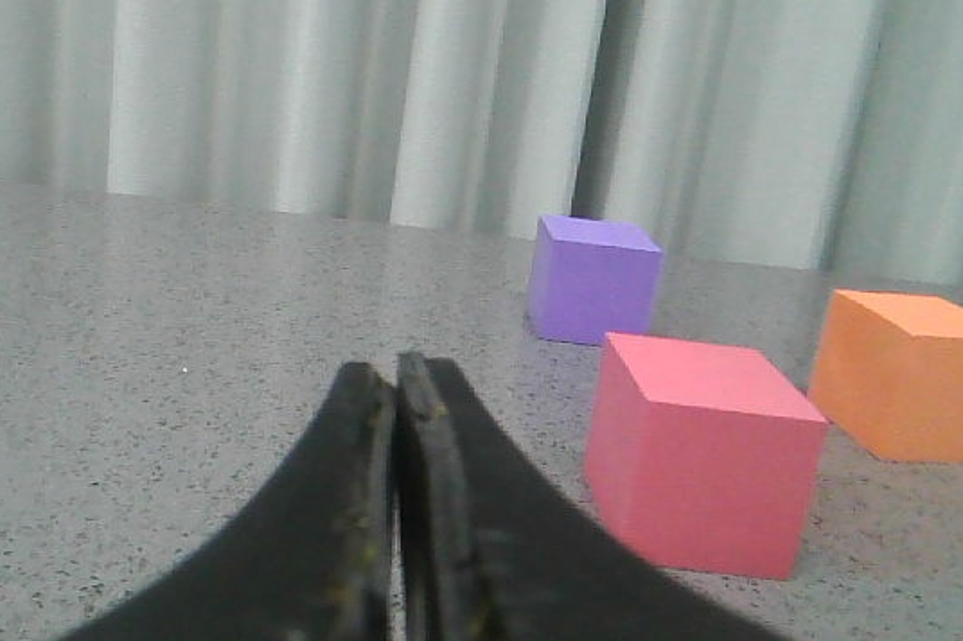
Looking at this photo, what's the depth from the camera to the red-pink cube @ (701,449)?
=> 29.5 cm.
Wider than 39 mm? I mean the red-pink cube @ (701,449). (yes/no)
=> yes
